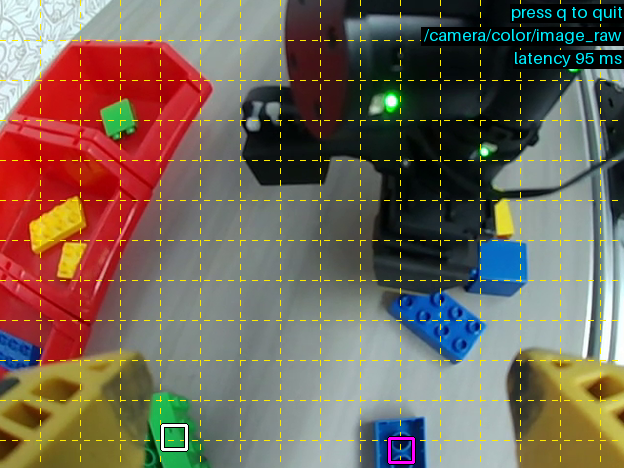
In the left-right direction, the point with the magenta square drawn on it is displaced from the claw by 4.9 cm to the right.
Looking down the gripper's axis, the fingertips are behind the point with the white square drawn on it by 5.4 cm.
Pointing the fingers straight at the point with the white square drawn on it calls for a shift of 9.5 cm to the left and 15.3 cm down.
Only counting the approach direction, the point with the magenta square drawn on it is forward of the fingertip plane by 5.3 cm.
